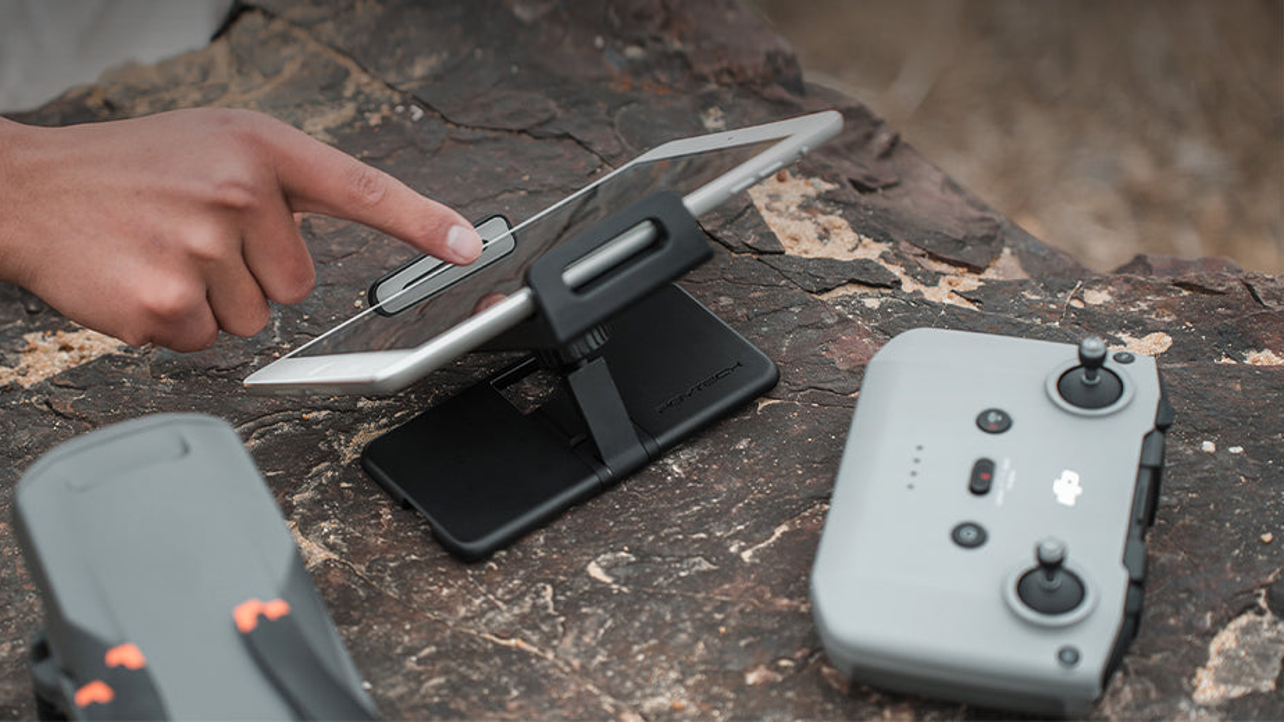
To grasp the black tablet stand near (594, 403), what opening width is needed?
=> around 8.7 cm
how wide the gray remote controller near (992, 521) is?
=> around 12.6 cm
Please tell me the depth of the gray remote controller near (992, 521) as seen from the camera.
=> around 70.0 cm
